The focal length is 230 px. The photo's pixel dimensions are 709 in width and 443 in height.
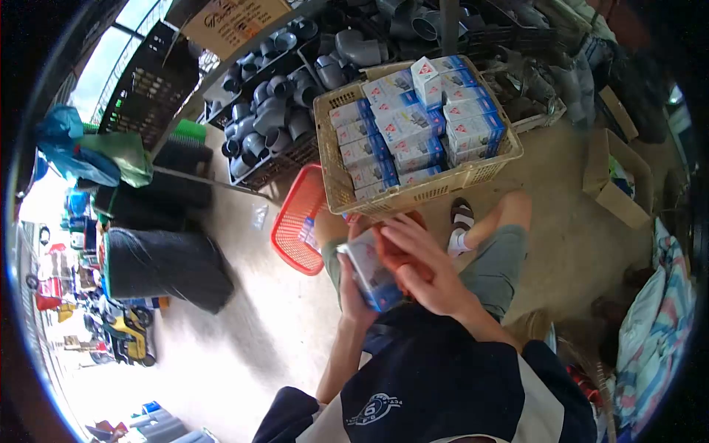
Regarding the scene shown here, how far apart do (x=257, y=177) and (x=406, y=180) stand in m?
0.833

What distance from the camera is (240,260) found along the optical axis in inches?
52.41

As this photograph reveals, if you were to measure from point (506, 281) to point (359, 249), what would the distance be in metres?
0.382

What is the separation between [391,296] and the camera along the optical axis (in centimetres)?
34.5

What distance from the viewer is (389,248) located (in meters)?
0.279

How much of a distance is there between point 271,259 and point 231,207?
0.492 meters

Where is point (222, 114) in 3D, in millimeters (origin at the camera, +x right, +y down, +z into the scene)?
(-870, -708, 1120)

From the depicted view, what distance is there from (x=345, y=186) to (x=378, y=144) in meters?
0.158

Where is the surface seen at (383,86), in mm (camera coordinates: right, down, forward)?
(66, -383, 535)

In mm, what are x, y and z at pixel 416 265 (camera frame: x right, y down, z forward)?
(71, 48, 270)

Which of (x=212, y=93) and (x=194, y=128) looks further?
(x=194, y=128)

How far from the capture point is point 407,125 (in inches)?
20.22

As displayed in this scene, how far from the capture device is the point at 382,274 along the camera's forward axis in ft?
1.166

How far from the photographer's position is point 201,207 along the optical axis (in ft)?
4.642

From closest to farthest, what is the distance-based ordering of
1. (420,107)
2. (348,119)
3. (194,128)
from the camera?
(420,107) < (348,119) < (194,128)

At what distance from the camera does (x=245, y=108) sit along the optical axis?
0.974 metres

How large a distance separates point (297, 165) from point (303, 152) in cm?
9.3

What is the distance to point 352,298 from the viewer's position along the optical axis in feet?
1.139

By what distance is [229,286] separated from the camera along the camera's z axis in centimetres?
135.7

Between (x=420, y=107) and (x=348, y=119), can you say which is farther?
(x=348, y=119)

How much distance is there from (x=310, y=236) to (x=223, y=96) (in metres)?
0.779

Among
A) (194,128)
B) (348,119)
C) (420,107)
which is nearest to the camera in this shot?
(420,107)
